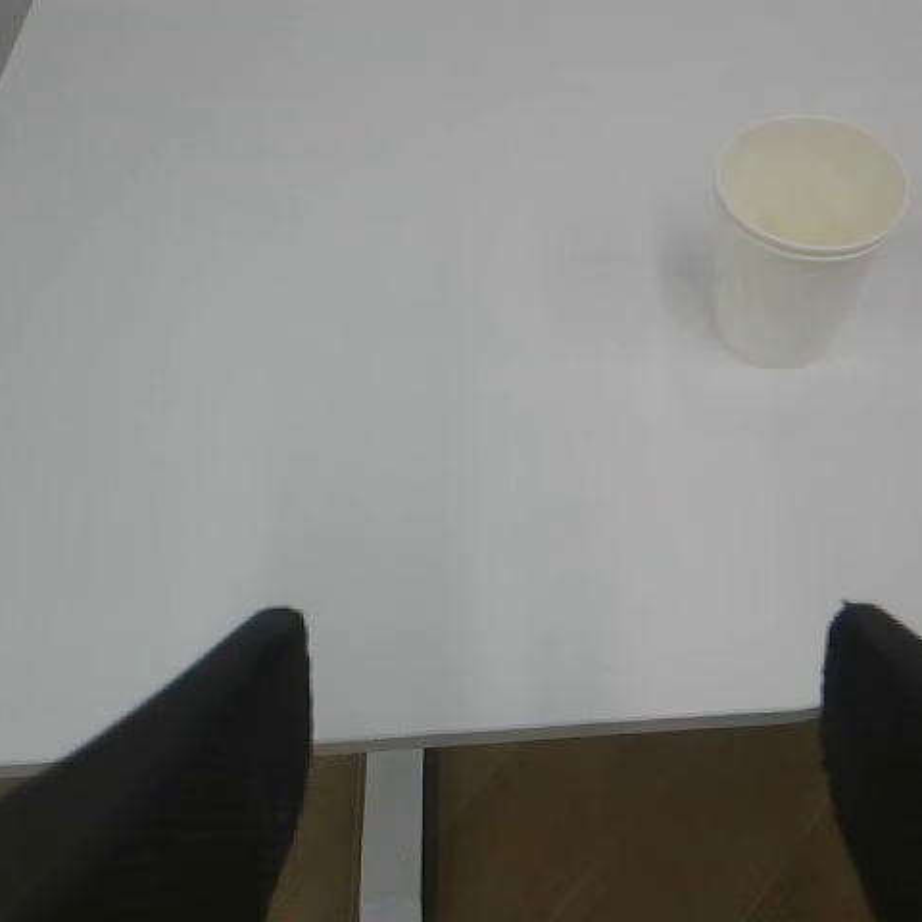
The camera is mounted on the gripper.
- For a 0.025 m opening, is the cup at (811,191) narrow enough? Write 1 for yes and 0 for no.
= 0
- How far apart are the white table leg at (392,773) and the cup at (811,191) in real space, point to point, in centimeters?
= 83.1
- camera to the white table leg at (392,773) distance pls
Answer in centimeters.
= 102.8
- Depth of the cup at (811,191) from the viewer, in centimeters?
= 40.7
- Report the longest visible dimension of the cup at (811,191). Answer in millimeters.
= 102
